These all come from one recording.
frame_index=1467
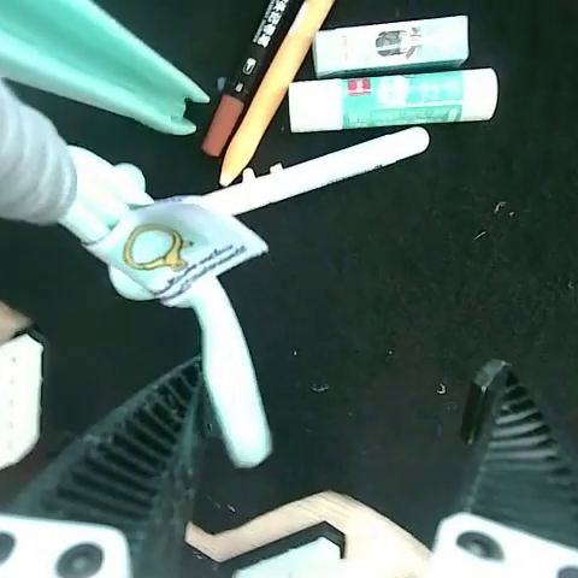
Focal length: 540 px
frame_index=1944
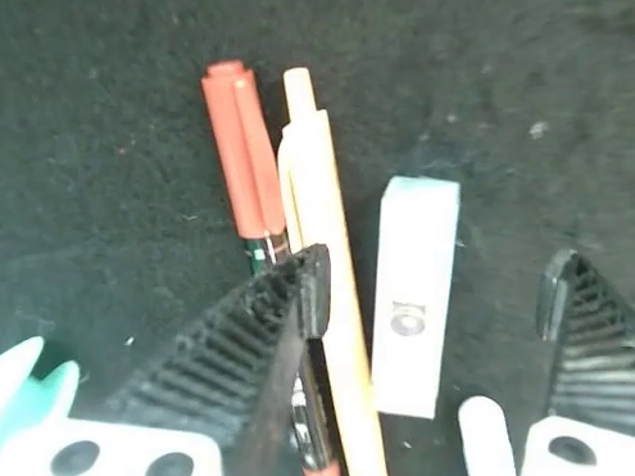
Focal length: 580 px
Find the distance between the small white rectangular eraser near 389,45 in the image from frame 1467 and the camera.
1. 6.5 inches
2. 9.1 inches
2. 9.1 inches
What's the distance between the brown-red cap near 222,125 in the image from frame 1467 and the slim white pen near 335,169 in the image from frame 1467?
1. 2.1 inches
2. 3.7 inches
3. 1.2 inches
1. 2.1 inches
